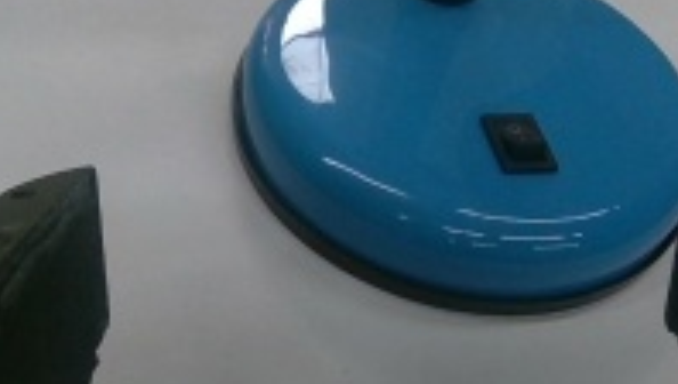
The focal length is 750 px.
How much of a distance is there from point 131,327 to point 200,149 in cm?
6.2

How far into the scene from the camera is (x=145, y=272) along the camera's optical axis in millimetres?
187

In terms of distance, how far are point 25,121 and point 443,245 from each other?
0.126 meters

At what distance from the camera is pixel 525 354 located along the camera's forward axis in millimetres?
186

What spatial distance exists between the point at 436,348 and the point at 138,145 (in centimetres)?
10.2

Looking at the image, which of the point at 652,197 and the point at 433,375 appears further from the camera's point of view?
the point at 652,197

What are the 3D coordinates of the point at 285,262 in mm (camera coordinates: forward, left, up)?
(195, 14, -18)

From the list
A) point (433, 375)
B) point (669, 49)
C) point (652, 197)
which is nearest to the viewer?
point (433, 375)

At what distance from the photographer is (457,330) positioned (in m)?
0.188

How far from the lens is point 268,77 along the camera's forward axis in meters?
0.209

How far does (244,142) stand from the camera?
213 millimetres

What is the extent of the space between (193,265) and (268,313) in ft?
0.078

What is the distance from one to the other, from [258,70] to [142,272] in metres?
0.066

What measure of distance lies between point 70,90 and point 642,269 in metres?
0.175

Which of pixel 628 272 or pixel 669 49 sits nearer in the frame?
pixel 628 272

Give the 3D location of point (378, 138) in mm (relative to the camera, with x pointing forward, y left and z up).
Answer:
(197, -10, 14)

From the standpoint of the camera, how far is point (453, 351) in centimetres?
18.4

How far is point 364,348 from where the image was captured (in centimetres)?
18.1

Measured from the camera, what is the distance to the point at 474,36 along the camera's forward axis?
0.231 meters

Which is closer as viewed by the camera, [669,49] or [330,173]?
[330,173]

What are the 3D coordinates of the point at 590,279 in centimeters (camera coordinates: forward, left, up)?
(19.2, -6.4, -2.2)

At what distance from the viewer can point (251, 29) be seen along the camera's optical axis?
25.9 centimetres

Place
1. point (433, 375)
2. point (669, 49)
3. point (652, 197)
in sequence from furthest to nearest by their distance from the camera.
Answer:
point (669, 49), point (652, 197), point (433, 375)
